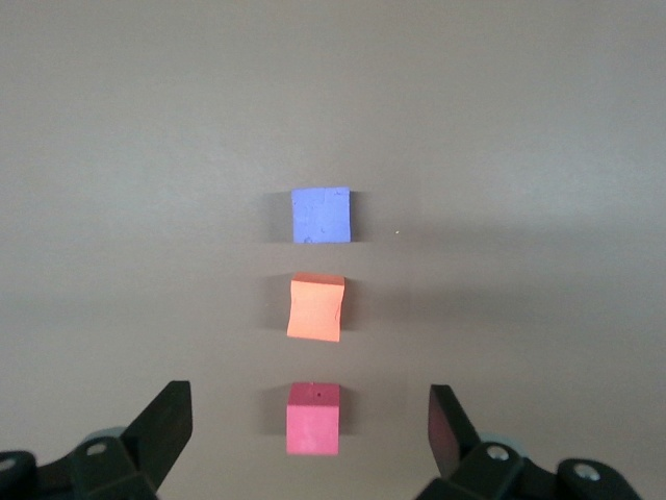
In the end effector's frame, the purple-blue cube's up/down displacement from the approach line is 8.0 cm up.
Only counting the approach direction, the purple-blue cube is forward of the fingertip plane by 27.4 cm.
